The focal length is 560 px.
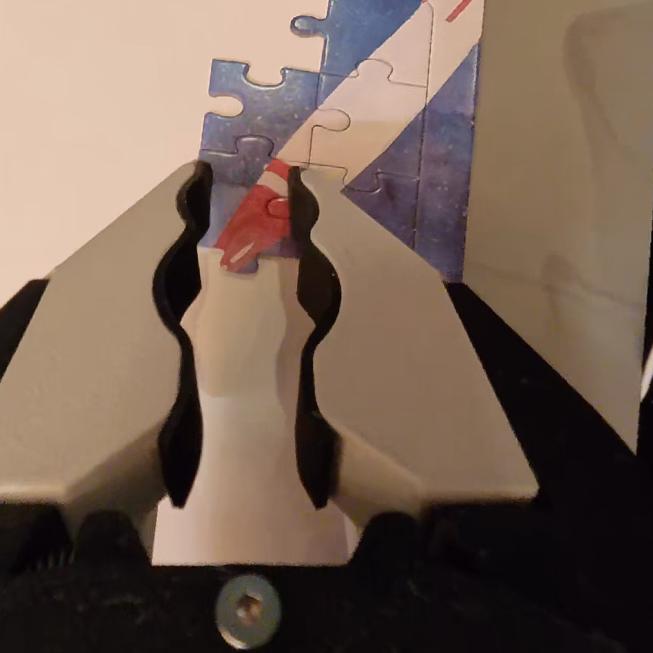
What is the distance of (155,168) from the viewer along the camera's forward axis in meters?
0.146

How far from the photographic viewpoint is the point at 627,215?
0.166 m

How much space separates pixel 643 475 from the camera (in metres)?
0.075

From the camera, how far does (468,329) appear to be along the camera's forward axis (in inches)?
3.60

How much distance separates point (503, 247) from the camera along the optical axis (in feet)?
0.529

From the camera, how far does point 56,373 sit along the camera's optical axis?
0.076m

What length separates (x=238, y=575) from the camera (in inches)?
2.24

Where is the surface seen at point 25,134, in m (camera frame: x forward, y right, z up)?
(0.141, -0.086, 0.056)

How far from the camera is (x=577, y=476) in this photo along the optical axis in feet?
0.244

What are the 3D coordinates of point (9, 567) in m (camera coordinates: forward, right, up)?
(0.058, -0.033, -0.024)

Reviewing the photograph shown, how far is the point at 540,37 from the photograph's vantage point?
6.29 inches
